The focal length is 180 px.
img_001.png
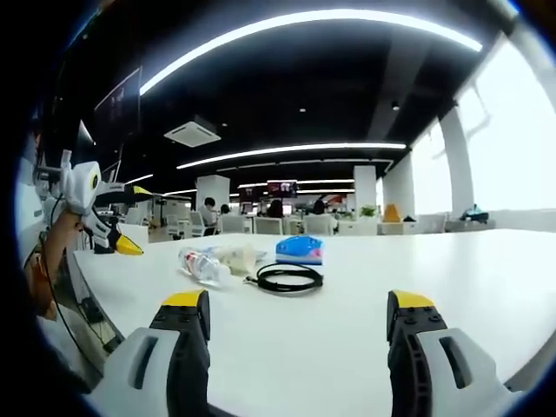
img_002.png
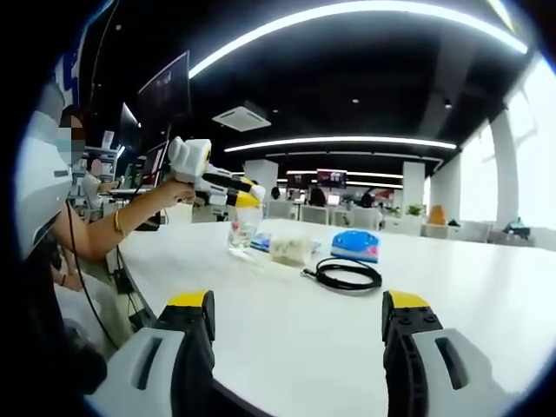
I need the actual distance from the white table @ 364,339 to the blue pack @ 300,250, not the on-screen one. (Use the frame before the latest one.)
0.36 m
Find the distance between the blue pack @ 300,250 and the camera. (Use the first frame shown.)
0.50 m
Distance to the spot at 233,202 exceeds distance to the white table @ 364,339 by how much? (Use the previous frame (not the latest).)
5.33 m
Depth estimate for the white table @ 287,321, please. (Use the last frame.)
0.19 m
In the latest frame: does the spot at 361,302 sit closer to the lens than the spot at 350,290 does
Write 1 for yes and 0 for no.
1
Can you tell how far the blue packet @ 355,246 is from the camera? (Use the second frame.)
0.47 m
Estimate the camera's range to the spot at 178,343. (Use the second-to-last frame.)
0.05 m
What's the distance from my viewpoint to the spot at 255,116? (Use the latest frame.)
3.50 m
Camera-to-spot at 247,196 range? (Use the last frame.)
0.35 m
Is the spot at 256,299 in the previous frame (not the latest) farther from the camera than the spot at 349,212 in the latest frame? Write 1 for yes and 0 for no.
0
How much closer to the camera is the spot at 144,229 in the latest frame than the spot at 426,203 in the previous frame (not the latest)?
3.10 m
